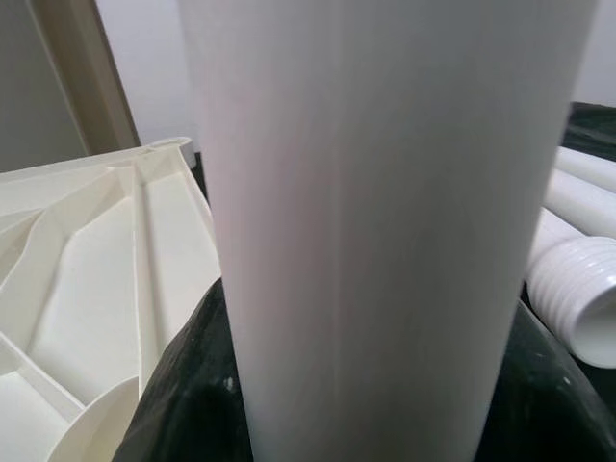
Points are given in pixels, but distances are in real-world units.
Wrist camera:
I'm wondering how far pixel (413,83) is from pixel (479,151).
Around 12 millimetres.
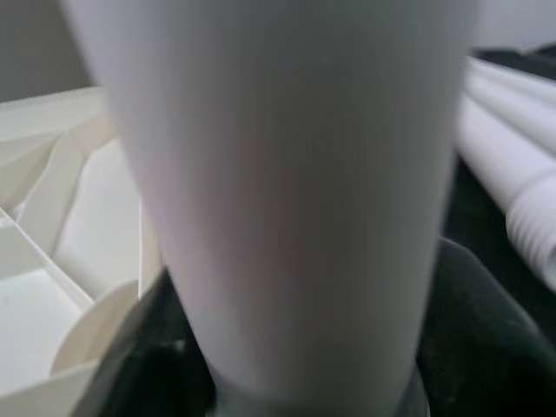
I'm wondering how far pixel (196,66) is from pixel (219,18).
Around 6 millimetres.
